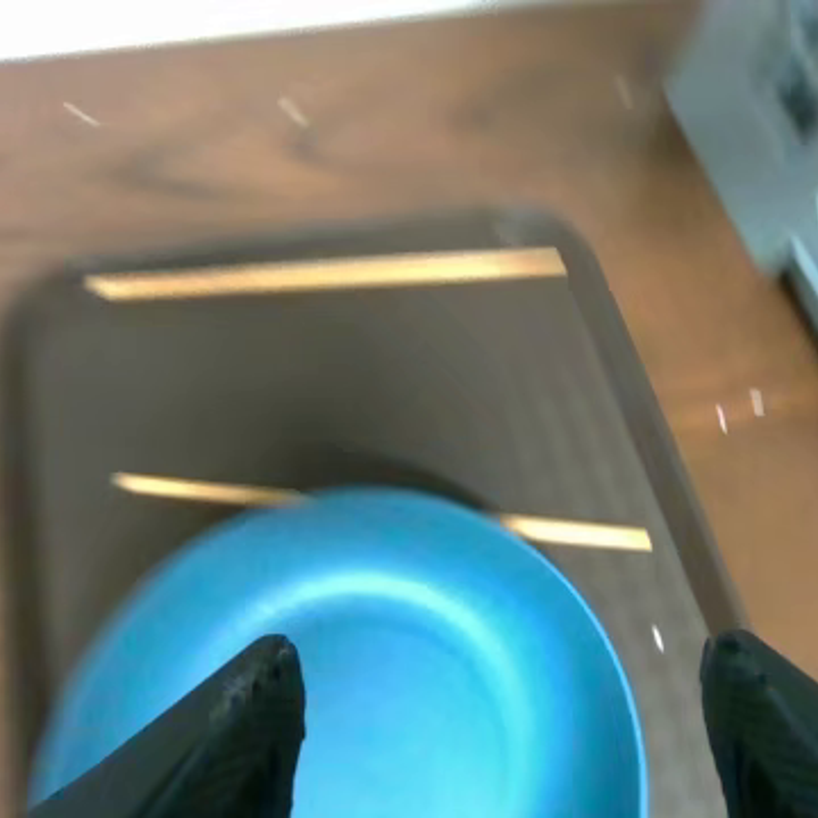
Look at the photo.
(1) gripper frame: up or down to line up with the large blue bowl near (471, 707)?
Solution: Down.
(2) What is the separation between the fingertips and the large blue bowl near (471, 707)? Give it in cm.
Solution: 23.6 centimetres.
